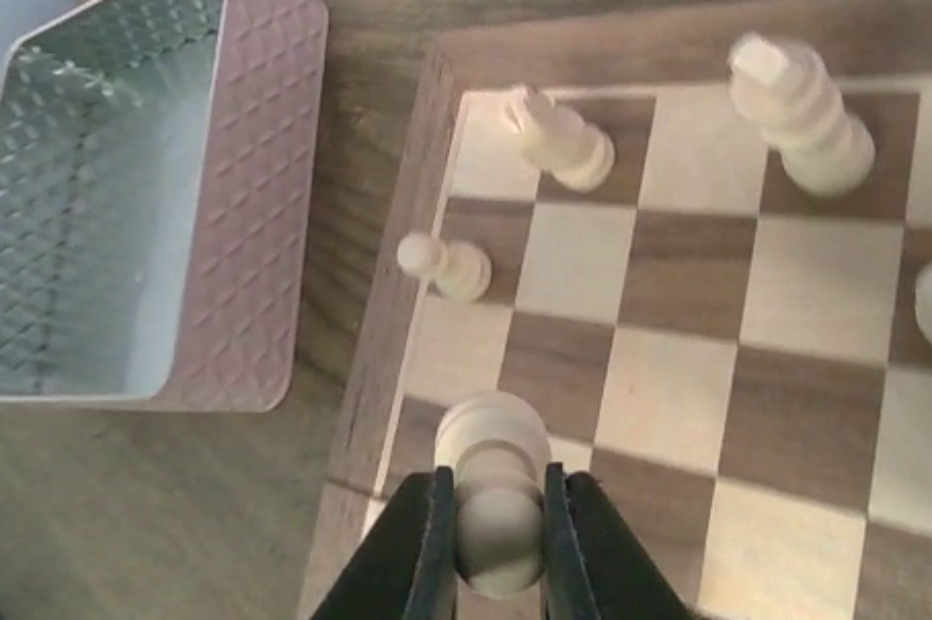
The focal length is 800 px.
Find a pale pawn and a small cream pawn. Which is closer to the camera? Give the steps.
Pale pawn: at (567, 148), depth: about 19.4 cm
Small cream pawn: at (458, 267), depth: about 21.5 cm
Comparison: 19.4 < 21.5
Answer: pale pawn
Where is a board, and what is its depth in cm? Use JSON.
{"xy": [906, 518], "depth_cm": 15.2}
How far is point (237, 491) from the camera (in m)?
0.296
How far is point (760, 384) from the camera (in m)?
0.174
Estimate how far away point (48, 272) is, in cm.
39.2
